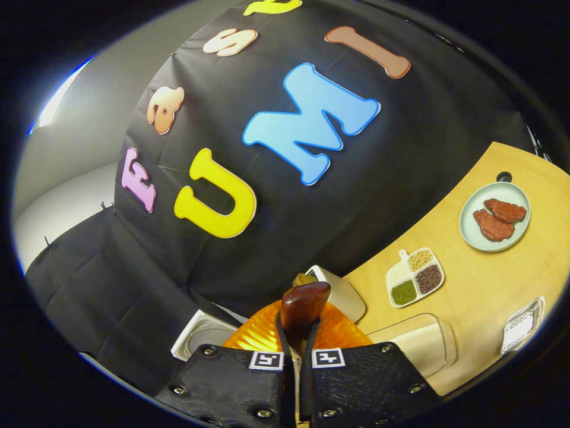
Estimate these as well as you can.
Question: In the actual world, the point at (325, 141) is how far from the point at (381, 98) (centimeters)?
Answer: 23.1

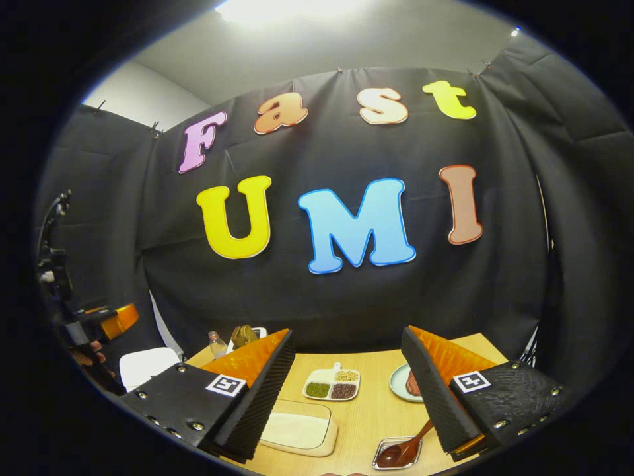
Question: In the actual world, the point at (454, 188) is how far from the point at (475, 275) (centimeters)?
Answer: 35.3

